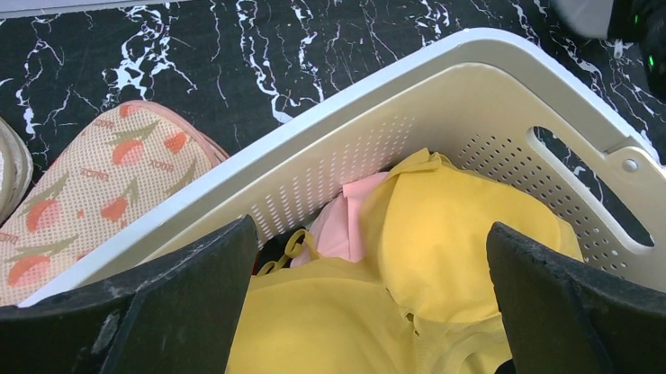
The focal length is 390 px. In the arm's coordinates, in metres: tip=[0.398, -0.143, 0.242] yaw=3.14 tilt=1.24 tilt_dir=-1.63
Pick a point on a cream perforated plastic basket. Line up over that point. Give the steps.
Cream perforated plastic basket: pixel (459, 100)
Spot straight below the gripper: (345, 268)
Error right in the image ≈ 0.078 m
Error up in the image ≈ 0.122 m
Image right, in the arm's axes = (cos(yaw), sin(yaw)) = (cos(3.14), sin(3.14)) = (-1.000, 0.002)
Image up, in the arm's axes = (-sin(yaw), cos(yaw)) = (-0.002, -1.000)
Move = error right * image right + error up * image up = 0.078 * (-1.000, 0.002) + 0.122 * (-0.002, -1.000) = (-0.078, -0.122) m
Target = tip + move = (0.398, -0.143) + (-0.078, -0.122) = (0.320, -0.265) m
Distance to move = sqrt((-0.078)^2 + (-0.122)^2) = 0.145 m
Already lined up (within 0.02 m)? 0.145 >= 0.02, so no
